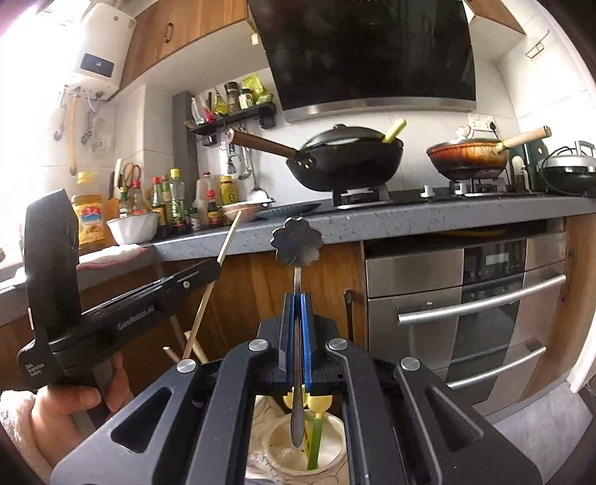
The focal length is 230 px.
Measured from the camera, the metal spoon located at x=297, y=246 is 132 millimeters away.
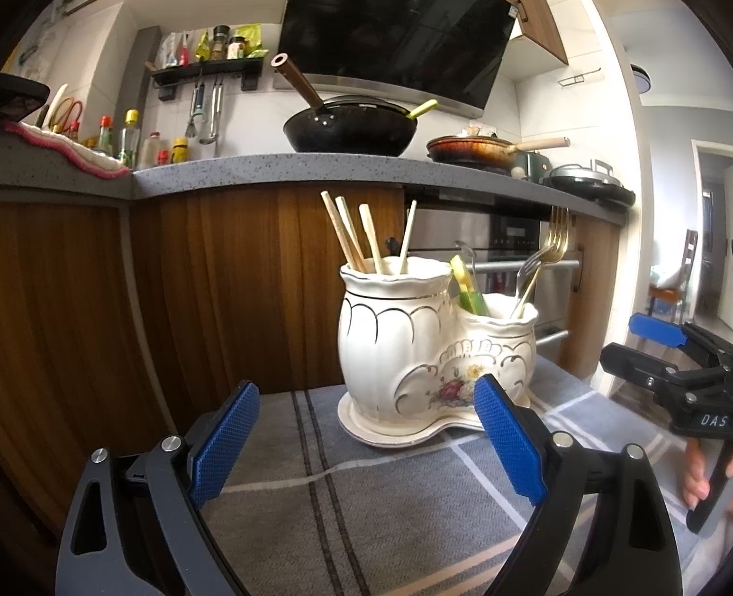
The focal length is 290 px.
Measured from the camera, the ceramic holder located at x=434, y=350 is 196 millimeters away.
